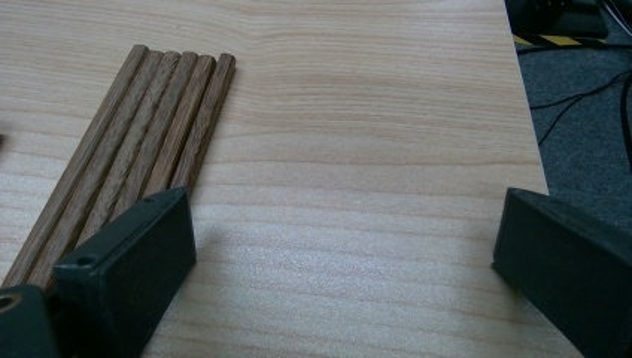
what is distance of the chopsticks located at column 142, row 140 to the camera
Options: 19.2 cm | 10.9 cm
10.9 cm
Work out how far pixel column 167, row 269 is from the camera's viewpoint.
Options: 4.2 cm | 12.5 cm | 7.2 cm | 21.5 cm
7.2 cm
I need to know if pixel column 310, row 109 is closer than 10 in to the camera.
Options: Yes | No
Yes
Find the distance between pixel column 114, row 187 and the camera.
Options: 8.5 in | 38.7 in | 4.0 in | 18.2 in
4.0 in
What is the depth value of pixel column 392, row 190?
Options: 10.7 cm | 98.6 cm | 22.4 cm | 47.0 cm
10.7 cm
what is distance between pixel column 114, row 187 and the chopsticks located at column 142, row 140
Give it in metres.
0.018 m.
